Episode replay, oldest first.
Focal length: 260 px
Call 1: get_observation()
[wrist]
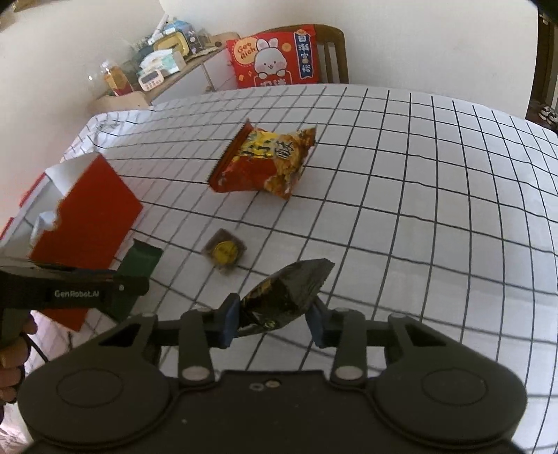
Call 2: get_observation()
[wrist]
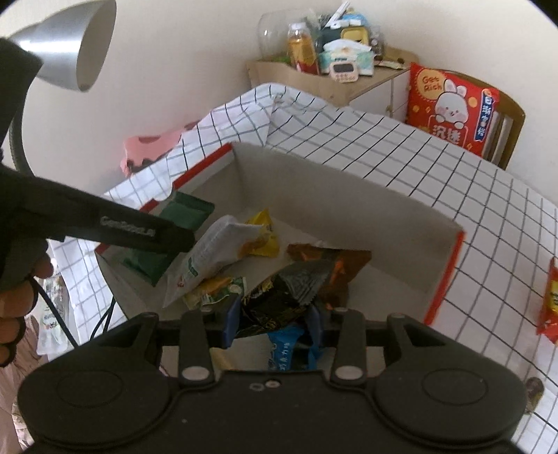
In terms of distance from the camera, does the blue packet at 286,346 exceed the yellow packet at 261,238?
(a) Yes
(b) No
b
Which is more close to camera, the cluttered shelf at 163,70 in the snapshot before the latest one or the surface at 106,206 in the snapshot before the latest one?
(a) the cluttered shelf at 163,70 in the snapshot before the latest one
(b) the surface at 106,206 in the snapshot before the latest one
b
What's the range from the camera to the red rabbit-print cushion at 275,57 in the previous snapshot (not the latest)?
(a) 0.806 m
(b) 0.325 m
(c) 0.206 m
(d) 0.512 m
a
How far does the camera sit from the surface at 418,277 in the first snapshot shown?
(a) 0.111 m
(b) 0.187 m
b
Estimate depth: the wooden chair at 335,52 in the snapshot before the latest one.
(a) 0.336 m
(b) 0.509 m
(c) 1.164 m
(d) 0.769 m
d
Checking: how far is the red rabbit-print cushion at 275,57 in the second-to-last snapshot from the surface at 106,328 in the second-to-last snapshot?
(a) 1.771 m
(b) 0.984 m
b
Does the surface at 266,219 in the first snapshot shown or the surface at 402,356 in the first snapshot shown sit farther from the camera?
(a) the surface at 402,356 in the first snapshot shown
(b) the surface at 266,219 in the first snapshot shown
b
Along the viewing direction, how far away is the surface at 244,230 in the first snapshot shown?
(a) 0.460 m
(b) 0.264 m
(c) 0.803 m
b
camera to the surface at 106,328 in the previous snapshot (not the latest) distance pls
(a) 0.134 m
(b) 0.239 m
b
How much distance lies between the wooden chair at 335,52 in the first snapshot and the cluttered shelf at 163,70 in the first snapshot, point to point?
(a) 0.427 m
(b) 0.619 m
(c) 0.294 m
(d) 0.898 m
b
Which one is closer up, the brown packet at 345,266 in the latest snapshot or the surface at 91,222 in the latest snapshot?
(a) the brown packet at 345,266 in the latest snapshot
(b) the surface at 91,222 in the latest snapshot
b
